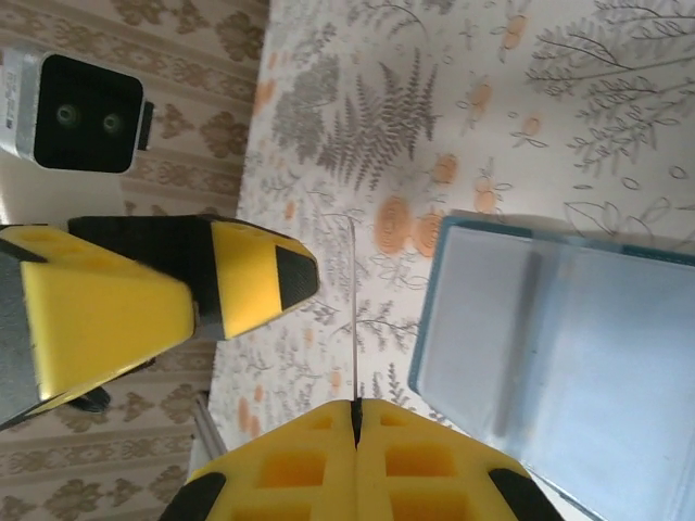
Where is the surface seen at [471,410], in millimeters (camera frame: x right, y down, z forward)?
(58, 72, 201)

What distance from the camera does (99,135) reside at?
0.169m

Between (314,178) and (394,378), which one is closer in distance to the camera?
(394,378)

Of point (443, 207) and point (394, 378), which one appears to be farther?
point (394, 378)

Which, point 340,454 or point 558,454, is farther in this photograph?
point 558,454

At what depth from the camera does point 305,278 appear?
18.0 cm

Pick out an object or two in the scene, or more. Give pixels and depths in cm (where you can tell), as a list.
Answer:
- wallet [564, 347]: 16.9 cm
- grey card [354, 316]

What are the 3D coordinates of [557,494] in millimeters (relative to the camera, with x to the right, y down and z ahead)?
(81, 92, 165)

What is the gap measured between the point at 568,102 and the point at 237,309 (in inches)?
6.97

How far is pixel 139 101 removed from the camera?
0.585 ft

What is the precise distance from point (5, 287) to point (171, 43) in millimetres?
573

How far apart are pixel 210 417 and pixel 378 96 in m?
0.513

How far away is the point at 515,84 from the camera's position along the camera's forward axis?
214mm

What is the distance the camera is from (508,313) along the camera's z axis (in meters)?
0.190

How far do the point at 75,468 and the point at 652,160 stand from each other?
760 millimetres

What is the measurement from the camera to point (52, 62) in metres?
0.148

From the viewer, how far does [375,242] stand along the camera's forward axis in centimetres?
30.4

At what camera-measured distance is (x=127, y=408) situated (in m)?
0.628
